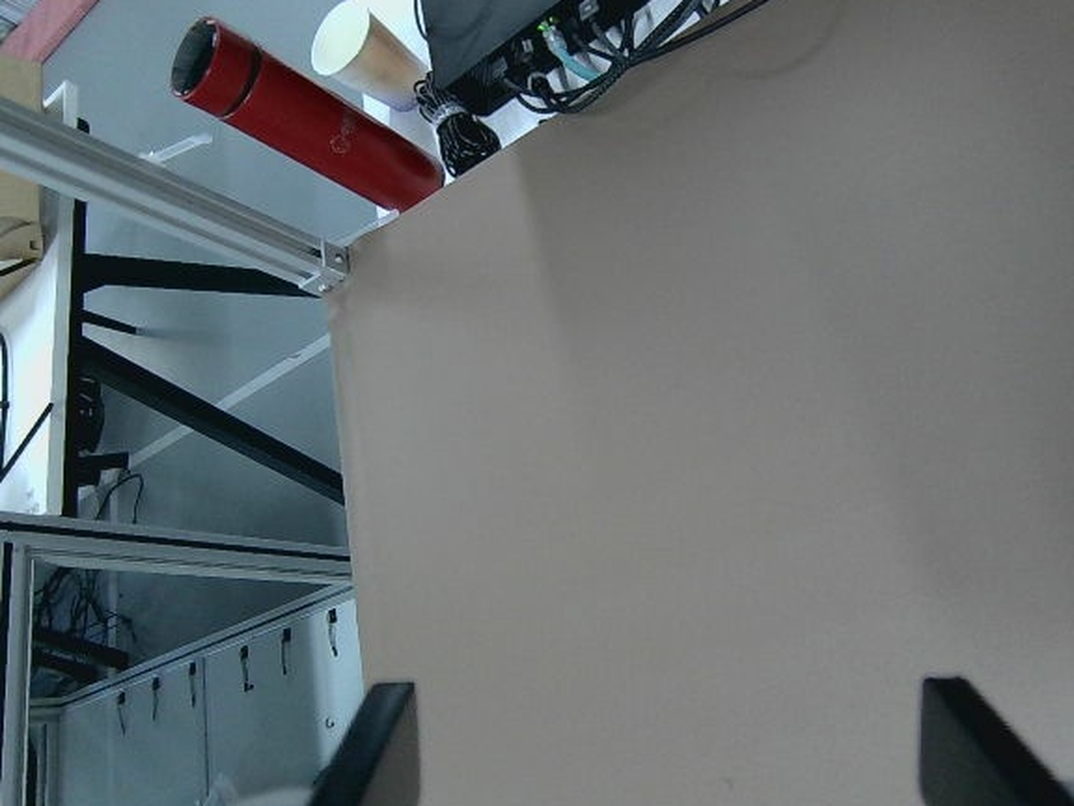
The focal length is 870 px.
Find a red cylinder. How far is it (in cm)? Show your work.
Position in the image: (234, 81)
Edge pixels: (286, 153), (325, 91)
Size in the image = √((325 - 286)² + (153 - 91)²) = 73 px
Real size ≈ 5.8 cm
Distance from the camera = focal length × real size / size in the image = 870 × 5.8 / 73 = 69.1 cm
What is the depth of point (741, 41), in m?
0.59
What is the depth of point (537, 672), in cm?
54.4
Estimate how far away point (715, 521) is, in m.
0.51
